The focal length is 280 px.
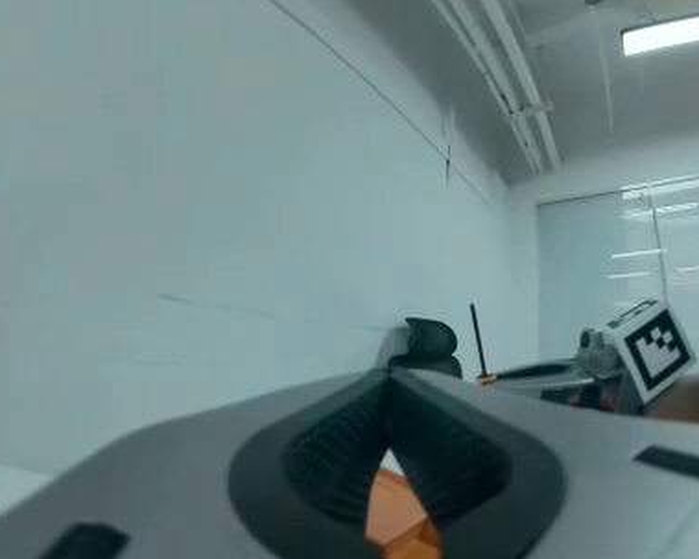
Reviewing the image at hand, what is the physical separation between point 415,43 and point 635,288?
8.436 ft

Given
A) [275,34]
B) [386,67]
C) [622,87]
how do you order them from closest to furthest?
[275,34]
[386,67]
[622,87]

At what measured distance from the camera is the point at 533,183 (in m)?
2.290

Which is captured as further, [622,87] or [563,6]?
[622,87]

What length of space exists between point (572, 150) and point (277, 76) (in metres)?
2.804

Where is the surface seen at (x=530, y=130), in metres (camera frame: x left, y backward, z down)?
(-1.505, -1.811, -1.231)

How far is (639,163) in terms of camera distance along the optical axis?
155.3 centimetres

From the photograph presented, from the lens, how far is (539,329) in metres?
2.098

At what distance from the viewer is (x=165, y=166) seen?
2.000 ft

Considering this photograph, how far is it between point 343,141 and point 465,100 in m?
1.702

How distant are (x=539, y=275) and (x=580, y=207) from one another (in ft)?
2.481

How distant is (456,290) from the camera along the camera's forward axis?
1.592 meters

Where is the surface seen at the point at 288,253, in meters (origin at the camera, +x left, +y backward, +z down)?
(0.189, -0.861, -0.077)

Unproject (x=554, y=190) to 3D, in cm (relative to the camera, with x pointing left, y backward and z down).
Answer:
(-195.4, -213.6, -80.5)

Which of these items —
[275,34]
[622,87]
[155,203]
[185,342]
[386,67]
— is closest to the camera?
[155,203]

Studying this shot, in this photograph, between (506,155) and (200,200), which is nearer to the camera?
(200,200)

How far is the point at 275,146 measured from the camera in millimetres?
821

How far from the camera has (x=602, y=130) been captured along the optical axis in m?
1.800

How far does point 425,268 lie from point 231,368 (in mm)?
985

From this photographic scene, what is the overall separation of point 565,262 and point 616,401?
2503 mm

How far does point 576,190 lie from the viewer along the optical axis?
6.498 feet

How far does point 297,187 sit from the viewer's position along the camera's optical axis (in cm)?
88.0

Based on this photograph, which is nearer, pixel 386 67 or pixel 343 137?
pixel 343 137
